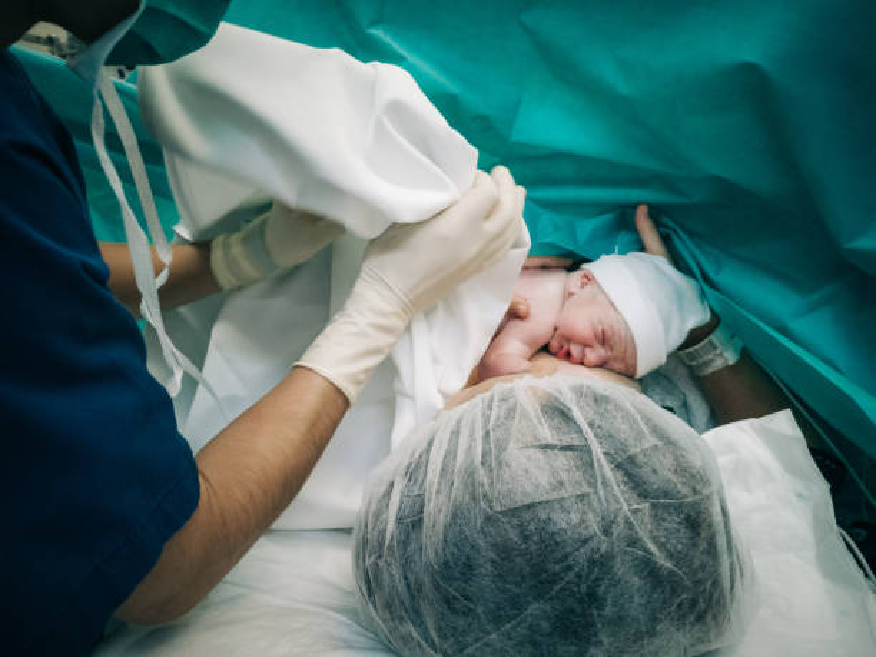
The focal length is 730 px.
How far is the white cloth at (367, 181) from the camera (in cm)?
48.9
